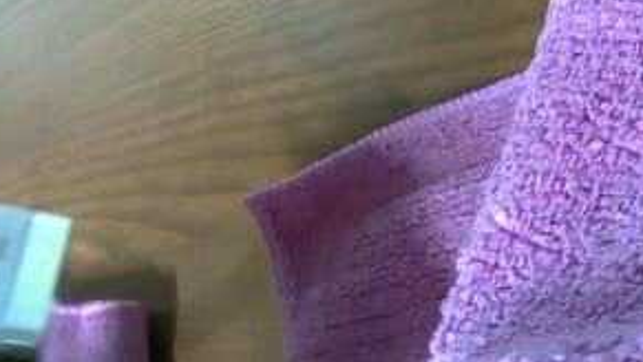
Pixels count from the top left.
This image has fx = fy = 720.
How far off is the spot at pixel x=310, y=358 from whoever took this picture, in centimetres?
Roughly 24.4 centimetres.
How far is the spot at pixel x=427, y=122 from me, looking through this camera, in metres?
Roughly 0.222 metres.
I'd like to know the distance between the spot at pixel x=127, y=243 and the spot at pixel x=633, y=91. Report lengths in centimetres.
Roughly 30.6 centimetres.
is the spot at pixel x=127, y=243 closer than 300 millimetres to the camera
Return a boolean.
False
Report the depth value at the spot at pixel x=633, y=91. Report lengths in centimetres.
Roughly 12.8 centimetres.
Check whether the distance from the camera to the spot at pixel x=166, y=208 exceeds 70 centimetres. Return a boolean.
False
